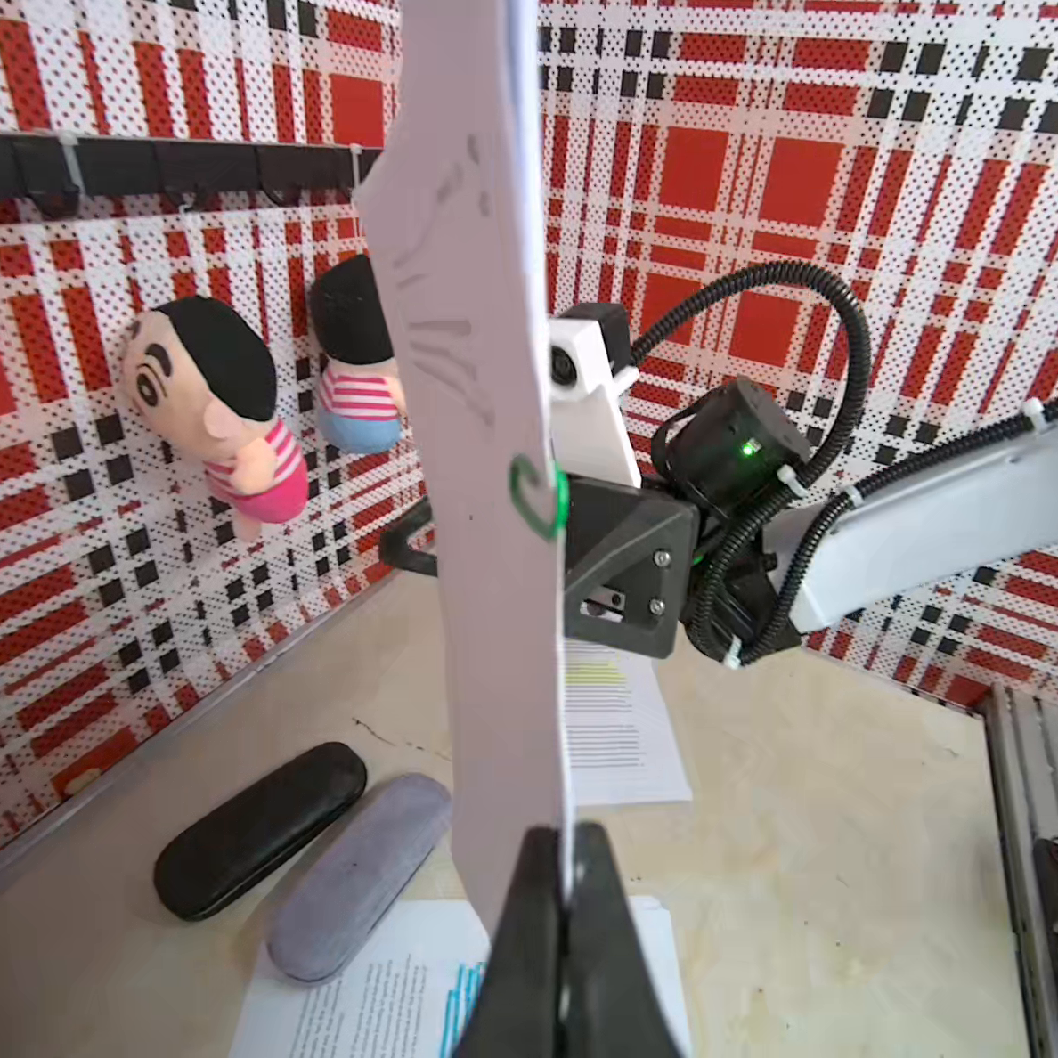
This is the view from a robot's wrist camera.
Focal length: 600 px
How wide should I open the fingers to get around the grey case at pixel [358, 877]? I need it in metres. Tell me briefly. 0.063 meters wide.
Does the black case at pixel [227, 851] measure wider than 0.04 meters across? Yes.
Identify whichever of the grey case at pixel [358, 877] and the green paperclip lies farther from the camera. Tell me briefly. Farther: the grey case
